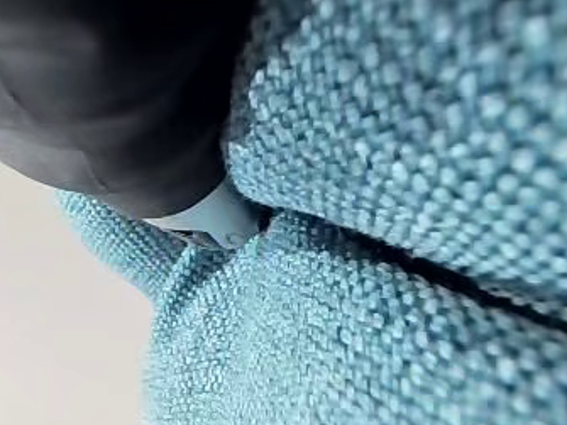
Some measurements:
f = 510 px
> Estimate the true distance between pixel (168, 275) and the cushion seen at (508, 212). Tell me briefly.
Roughly 83 millimeters in a straight line.
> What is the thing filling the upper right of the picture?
It is a padded, cushion-like piece covered in blue-green woven fabric.
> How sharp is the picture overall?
Somewhat soft and blurry, especially up close.
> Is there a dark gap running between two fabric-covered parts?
Yes, a dark gap runs between the two fabric-covered parts.
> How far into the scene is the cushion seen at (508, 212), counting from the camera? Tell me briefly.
52 millimeters.
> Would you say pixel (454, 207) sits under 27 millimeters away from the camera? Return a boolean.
false
